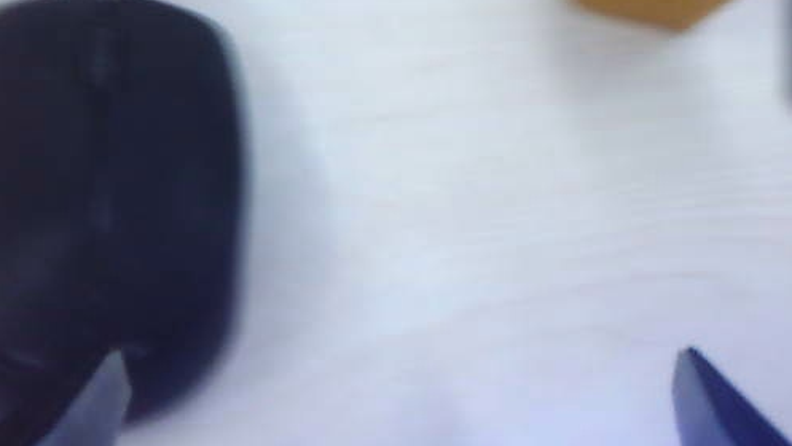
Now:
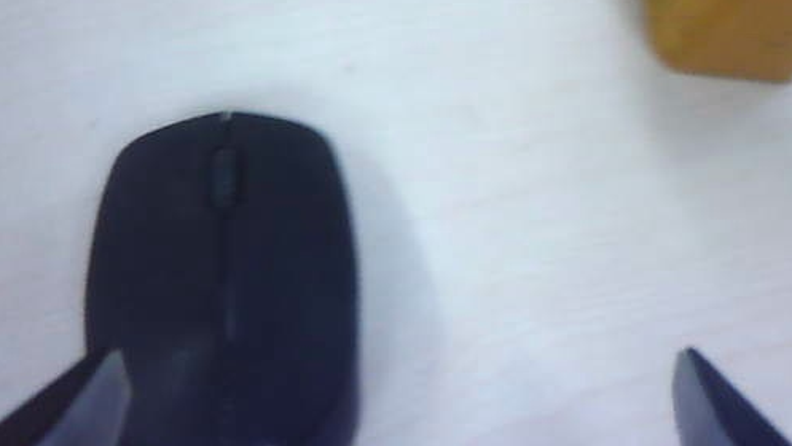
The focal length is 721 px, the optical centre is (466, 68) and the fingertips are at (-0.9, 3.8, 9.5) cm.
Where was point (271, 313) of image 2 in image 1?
[149, 205]
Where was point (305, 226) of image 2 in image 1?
[193, 119]
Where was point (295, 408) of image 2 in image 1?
[170, 305]
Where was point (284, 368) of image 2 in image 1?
[160, 264]
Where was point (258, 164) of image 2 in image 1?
[143, 49]
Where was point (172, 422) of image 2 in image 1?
[29, 313]
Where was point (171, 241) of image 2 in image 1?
[40, 119]
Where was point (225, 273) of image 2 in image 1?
[100, 158]
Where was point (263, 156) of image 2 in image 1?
[148, 41]
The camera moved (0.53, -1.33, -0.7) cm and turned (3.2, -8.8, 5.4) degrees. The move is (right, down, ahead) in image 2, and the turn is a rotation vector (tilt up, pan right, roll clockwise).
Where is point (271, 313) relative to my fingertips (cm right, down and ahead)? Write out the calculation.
Same point in image 1: (149, 205)
Lens distortion: small
With the camera's turn undone = (149, 205) rotated by (-3.2, 8.8, -5.4) degrees = (286, 262)
Disparity in y = 262 - 313 = -51 px
Pixels from centre = 262 - 68 = 194 px
Depth = (focal length · move down - pixels from centre · move ahead) / disparity = (721 · (-1.33) - 194 · (-0.7)) / (-51) = (-958.93 - (-135.8)) / (-51) = -823.13 / (-51) = 16.1 cm
Right of the camera = (x - centre x) · depth / focal length = (271 - 466) · 16.1 / 721 = -4.4 cm
Down from the camera = (y - centre y) · depth / focal length = (313 - 68) · 16.1 / 721 = 5.5 cm
From the fingertips = (right, down, depth) - fingertips = (-4.4, 5.5, 16.1) - (-0.9, 3.8, 9.5) = (-3.5, 1.7, 6.6) cm
If I closed now, would that point be between the fingertips? no
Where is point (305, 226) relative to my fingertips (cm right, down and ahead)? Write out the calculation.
Same point in image 1: (193, 119)
Lens distortion: small
With the camera's turn undone = (193, 119) rotated by (-3.2, 8.8, -5.4) degrees = (320, 176)
Disparity in y = 176 - 226 = -50 px
Pixels from centre = 176 - 68 = 108 px
Depth = (focal length · move down - pixels from centre · move ahead) / disparity = (721 · (-1.33) - 108 · (-0.7)) / (-50) = (-958.93 - (-75.6)) / (-50) = -883.33 / (-50) = 17.7 cm
Right of the camera = (x - centre x) · depth / focal length = (305 - 466) · 17.7 / 721 = -4.0 cm
Down from the camera = (y - centre y) · depth / focal length = (226 - 68) · 17.7 / 721 = 3.9 cm
From the fingertips = (right, down, depth) - fingertips = (-4.0, 3.9, 17.7) - (-0.9, 3.8, 9.5) = (-3.1, 0.1, 8.2) cm
If I closed now, would that point be between the fingertips? no
